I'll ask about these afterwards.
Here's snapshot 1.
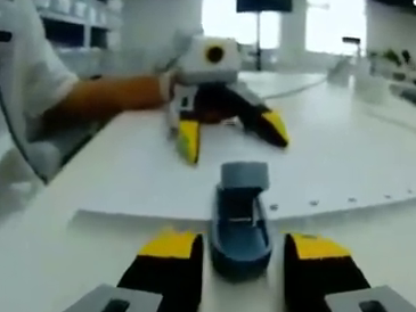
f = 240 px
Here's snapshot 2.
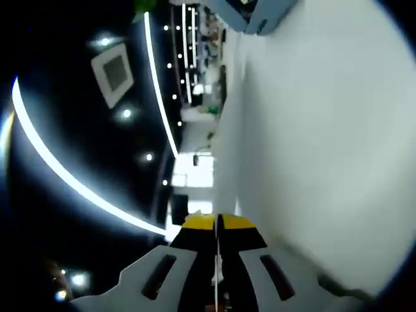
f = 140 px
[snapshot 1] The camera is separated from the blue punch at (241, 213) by 12.3 cm.
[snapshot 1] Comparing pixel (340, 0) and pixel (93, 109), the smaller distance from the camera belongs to pixel (93, 109).
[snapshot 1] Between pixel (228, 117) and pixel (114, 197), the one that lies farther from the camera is pixel (228, 117).
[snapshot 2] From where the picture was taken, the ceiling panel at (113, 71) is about 160.8 cm away.
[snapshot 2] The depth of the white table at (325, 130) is 4.3 cm.
